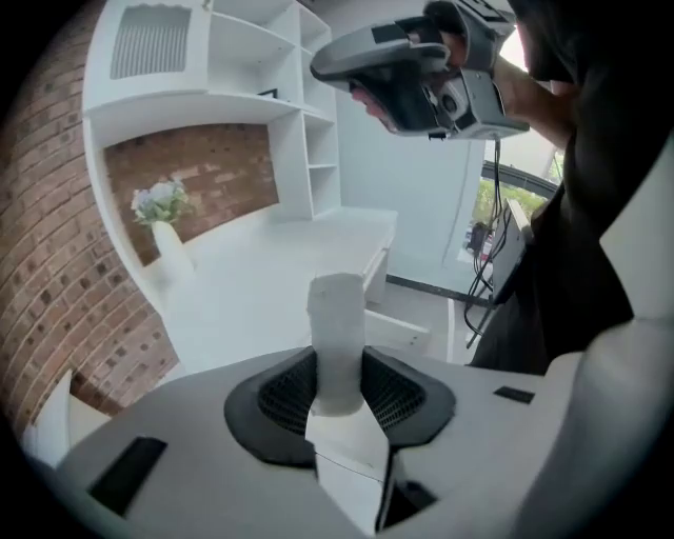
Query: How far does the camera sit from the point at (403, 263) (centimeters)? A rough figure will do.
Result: Roughly 118 centimeters.
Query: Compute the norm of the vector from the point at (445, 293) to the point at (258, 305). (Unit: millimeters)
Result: Around 1270 millimeters, point to point.
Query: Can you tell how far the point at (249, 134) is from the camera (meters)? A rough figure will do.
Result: It's roughly 0.60 meters from the lens.
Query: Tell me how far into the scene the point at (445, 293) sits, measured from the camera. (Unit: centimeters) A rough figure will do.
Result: I'd estimate 108 centimeters.
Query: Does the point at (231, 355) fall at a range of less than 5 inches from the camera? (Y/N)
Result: N
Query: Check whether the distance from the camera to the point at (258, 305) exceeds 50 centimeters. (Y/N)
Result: N
